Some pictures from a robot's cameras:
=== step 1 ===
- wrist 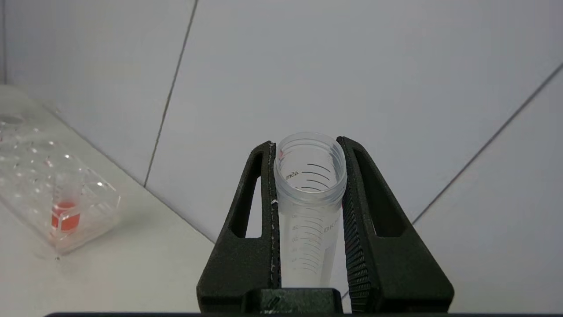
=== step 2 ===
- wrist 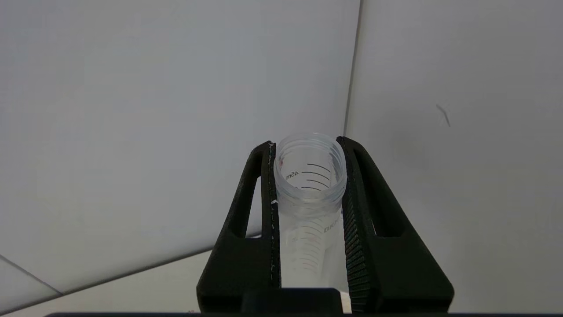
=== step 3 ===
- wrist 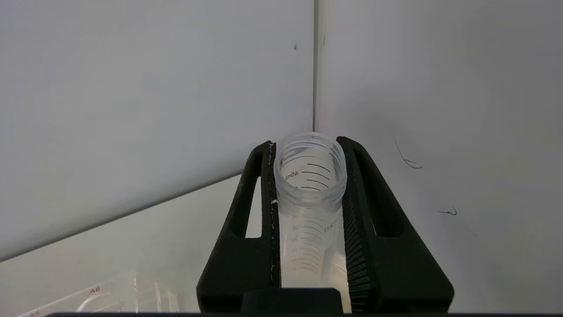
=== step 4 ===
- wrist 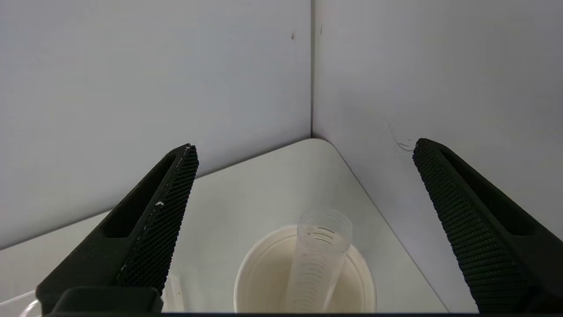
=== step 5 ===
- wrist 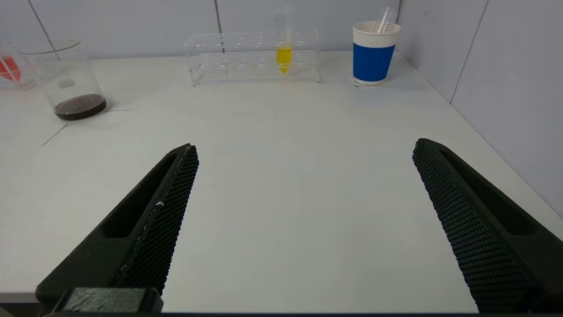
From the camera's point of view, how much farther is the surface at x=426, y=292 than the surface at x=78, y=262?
Roughly 14.5 centimeters
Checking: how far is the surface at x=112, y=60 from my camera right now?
Roughly 66.1 centimeters
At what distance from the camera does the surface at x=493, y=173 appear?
Roughly 31.5 centimeters
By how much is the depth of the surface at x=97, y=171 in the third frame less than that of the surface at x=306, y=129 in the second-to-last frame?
9.5 centimeters
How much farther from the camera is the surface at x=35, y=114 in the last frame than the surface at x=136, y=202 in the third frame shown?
16.1 centimeters
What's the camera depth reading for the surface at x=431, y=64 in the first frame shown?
Roughly 30.5 centimeters
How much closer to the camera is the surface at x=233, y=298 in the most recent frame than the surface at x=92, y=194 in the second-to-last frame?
7.6 centimeters
